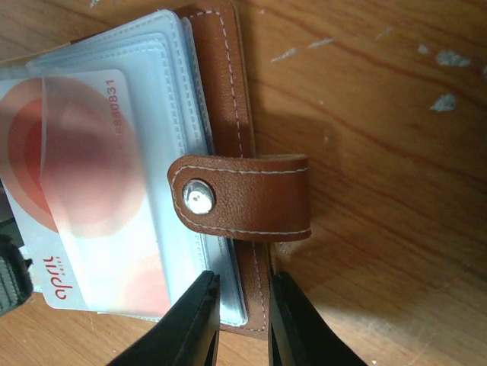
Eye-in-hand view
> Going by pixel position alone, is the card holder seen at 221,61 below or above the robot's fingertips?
The card holder seen at 221,61 appears above the robot's fingertips in the picture.
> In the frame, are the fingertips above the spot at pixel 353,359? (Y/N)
Y.
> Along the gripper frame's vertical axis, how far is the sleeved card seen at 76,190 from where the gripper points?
You'd move 2.7 centimeters up.
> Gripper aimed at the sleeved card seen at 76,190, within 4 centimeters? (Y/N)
N
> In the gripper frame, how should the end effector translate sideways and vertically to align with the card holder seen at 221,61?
It's 0.7 centimeters left and 6.5 centimeters up in the gripper's frame.
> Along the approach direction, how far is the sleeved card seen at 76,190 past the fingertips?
Still 1.2 centimeters.
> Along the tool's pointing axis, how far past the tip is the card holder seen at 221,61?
Approx. 1.2 centimeters.
